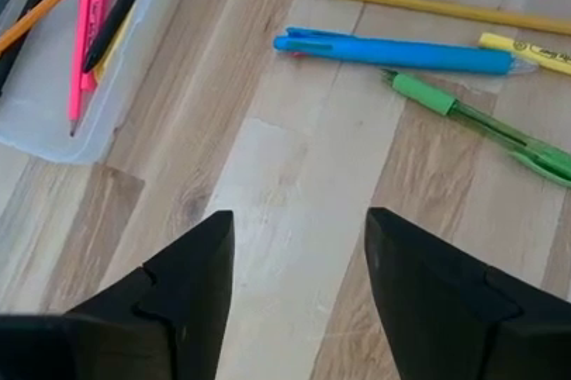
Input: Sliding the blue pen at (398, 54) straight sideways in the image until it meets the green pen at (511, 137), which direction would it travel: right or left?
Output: right
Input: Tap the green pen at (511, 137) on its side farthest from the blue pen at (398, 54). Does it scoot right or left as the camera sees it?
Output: left
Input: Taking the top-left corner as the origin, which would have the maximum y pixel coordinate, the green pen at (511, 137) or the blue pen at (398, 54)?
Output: the green pen
